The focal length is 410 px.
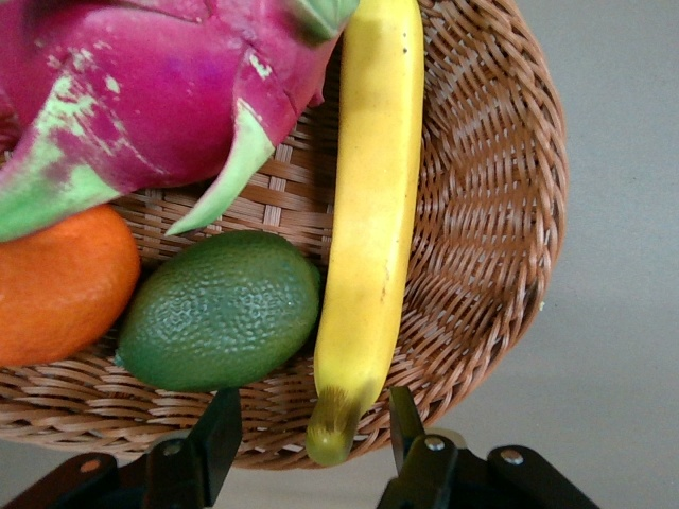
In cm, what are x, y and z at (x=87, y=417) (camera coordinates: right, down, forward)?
(-10.1, 6.4, 16.2)

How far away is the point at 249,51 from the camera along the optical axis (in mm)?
120

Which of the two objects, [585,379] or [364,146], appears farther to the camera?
[585,379]

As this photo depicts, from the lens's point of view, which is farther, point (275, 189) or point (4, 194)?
point (275, 189)

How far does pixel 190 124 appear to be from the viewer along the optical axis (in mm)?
126

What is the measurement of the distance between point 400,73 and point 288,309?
107 mm

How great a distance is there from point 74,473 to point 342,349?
9.3 centimetres

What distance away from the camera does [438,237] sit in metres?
0.229

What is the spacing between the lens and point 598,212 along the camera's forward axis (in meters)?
0.264

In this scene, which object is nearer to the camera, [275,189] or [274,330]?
[274,330]

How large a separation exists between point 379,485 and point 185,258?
18.7cm

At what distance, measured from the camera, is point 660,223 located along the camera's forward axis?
273 millimetres

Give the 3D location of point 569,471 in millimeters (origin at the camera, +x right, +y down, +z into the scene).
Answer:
(154, 146, 275)

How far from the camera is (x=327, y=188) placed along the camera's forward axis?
220 mm

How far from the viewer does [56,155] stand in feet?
0.409

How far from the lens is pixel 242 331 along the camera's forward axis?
0.518ft

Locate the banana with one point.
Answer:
(366, 229)

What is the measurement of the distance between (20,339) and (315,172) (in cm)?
14.4
